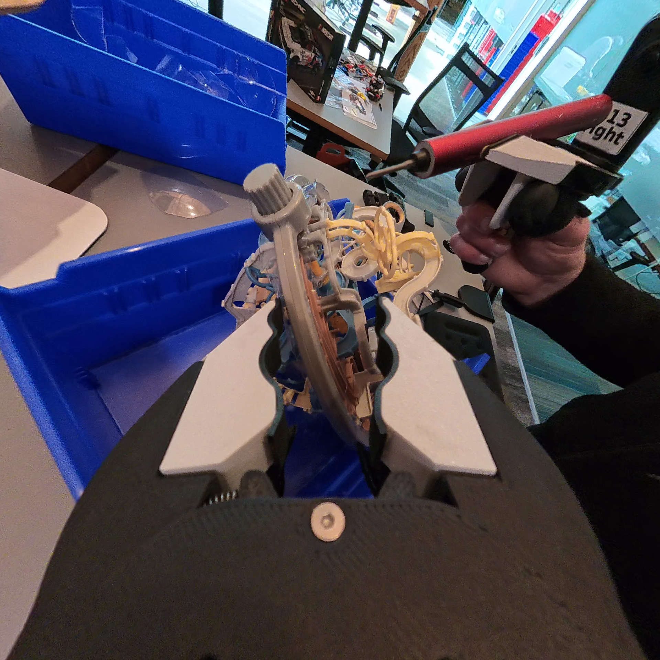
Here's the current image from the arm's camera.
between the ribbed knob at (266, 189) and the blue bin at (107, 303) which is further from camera The blue bin.
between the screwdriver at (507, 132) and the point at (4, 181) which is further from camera The point at (4, 181).
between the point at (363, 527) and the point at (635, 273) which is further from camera The point at (635, 273).
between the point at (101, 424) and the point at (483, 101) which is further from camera The point at (483, 101).
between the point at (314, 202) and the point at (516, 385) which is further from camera The point at (516, 385).
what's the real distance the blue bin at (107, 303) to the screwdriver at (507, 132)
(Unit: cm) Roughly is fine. 28 centimetres.
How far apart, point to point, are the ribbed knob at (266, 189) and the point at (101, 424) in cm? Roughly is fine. 18 centimetres.
